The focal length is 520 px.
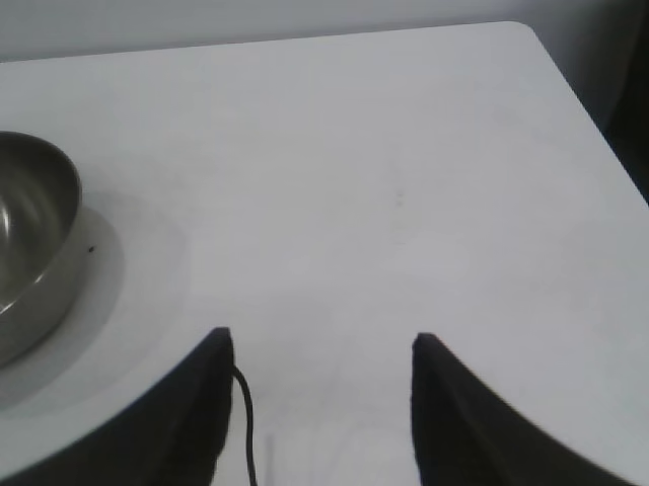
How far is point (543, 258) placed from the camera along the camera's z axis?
0.431 m

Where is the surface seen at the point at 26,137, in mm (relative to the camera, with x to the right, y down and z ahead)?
(-266, -84, 464)

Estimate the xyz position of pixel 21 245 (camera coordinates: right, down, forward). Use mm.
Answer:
(-274, 12, 471)

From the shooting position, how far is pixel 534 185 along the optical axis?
486 millimetres

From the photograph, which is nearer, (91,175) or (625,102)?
(91,175)

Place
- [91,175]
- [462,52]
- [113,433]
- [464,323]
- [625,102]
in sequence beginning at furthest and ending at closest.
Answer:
[625,102] → [462,52] → [91,175] → [464,323] → [113,433]

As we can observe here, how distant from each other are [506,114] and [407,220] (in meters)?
0.187

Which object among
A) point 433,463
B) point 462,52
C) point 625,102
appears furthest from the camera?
point 625,102

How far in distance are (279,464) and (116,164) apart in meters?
0.359

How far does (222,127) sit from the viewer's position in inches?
22.77

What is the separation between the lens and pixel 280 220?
0.479 meters

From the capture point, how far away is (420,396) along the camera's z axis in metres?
0.110

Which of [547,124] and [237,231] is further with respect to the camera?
[547,124]

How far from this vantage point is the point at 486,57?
633 millimetres

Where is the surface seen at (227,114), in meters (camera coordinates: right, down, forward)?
(-0.114, -0.133, 0.592)

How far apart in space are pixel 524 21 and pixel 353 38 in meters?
0.237

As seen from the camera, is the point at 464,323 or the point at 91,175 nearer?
the point at 464,323

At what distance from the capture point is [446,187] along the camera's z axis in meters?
0.493

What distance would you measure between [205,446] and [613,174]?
495 millimetres

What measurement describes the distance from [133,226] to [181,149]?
11.2 cm

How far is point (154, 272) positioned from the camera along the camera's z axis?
0.450 metres

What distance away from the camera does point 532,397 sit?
0.356 meters

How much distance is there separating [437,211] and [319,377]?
0.190 m
